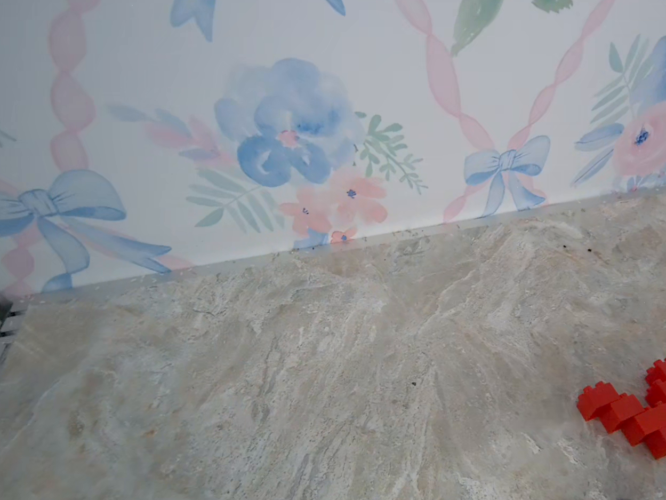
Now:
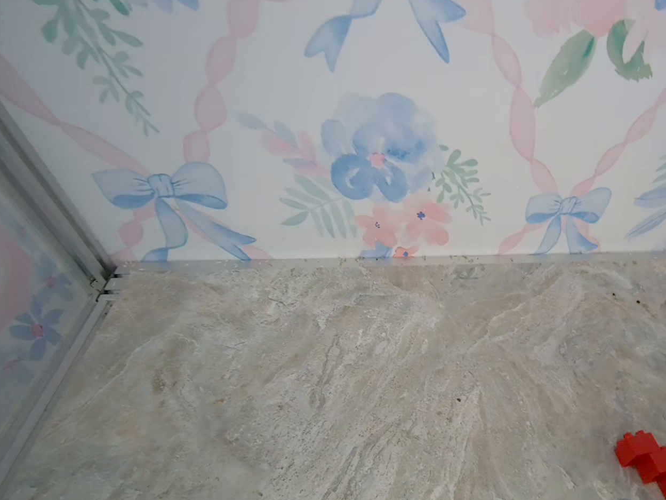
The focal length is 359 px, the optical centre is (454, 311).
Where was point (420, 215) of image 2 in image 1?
[350, 193]
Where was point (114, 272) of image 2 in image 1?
[10, 311]
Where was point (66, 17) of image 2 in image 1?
out of view
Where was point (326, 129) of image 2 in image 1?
[220, 111]
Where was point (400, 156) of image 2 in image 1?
[314, 130]
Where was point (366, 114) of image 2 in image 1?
[262, 87]
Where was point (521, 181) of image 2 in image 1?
[453, 141]
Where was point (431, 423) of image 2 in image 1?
[387, 413]
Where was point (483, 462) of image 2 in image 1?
[445, 444]
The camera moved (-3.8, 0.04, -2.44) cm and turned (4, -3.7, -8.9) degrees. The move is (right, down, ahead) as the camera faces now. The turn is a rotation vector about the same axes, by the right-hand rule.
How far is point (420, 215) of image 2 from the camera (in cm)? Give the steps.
Match in image 1: (350, 193)
Lens distortion: small, but non-square pixels can throw off triangulation
Depth ≈ 54.4 cm
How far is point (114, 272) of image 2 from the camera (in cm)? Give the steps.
Match in image 1: (10, 311)
Lens distortion: small
Corrected for the turn = (10, 311) rotated by (-4, 3.7, 8.9) degrees = (69, 273)
Disparity in x = 69 - 114 = -45 px
Pixels from centre = 69 - 454 = -385 px
Depth = (focal length * move right - pixels from centre * move ahead) / disparity = (359 * (-3.8) - (-385) * (-2.44)) / (-45) = (-1364.2 - 939.4) / (-45) = -2303.6 / (-45) = 51.2 cm
